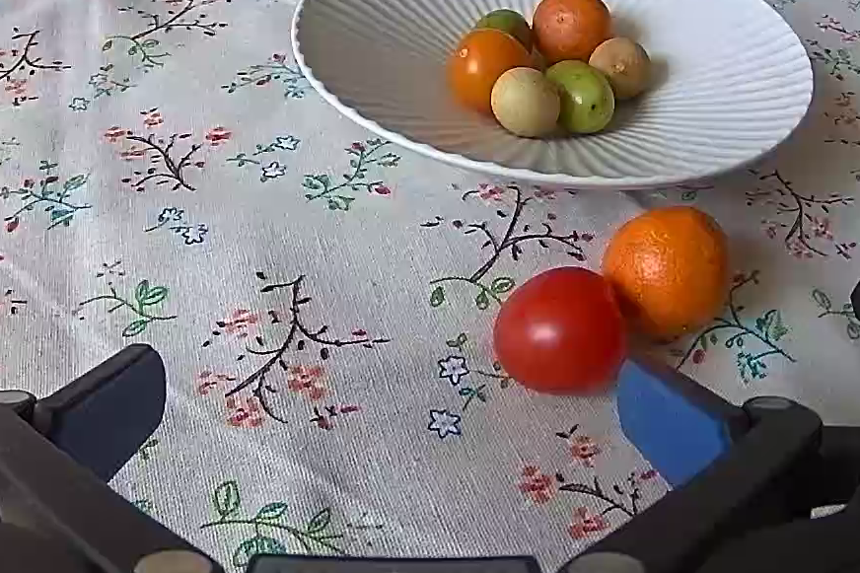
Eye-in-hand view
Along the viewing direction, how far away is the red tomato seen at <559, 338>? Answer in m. about 0.187 metres
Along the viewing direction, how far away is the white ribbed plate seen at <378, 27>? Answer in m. about 0.308 metres
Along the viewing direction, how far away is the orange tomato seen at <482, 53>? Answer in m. about 0.275 metres
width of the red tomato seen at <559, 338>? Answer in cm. about 3.6 centimetres
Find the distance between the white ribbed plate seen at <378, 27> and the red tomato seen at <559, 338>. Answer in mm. about 170 millimetres
